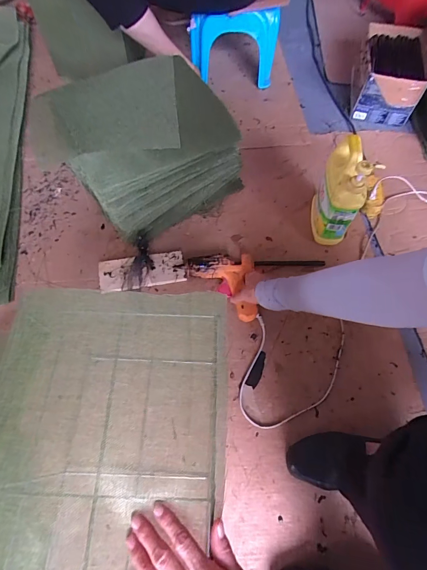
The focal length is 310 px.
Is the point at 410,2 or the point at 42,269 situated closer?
the point at 42,269

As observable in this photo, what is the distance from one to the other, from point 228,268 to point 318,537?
0.520 m

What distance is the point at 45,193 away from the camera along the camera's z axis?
0.859 metres

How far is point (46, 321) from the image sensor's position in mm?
401

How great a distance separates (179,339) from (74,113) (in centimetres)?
56.7

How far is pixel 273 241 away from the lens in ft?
2.621

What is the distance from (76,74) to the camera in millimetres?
1042

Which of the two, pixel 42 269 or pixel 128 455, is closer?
pixel 128 455

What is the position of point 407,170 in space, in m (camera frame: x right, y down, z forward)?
(0.559, -0.330, 0.905)

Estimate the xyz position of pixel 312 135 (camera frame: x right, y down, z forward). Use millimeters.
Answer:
(302, -458, 963)

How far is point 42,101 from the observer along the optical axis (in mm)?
711

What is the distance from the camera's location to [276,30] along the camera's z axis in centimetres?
100.1

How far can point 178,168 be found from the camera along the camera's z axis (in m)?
0.688

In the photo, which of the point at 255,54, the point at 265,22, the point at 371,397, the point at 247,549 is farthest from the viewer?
the point at 255,54

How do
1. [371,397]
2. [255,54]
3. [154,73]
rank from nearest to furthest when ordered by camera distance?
[371,397] → [154,73] → [255,54]

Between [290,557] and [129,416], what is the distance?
1.318 feet

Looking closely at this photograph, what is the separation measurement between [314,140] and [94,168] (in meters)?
0.672

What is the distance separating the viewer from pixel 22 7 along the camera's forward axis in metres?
1.250

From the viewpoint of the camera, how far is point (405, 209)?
842 millimetres

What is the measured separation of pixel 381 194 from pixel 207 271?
1.738ft

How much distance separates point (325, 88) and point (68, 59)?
846 mm

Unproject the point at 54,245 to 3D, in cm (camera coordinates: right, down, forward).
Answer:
(-40.0, -10.0, 79.0)

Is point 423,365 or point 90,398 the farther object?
point 423,365
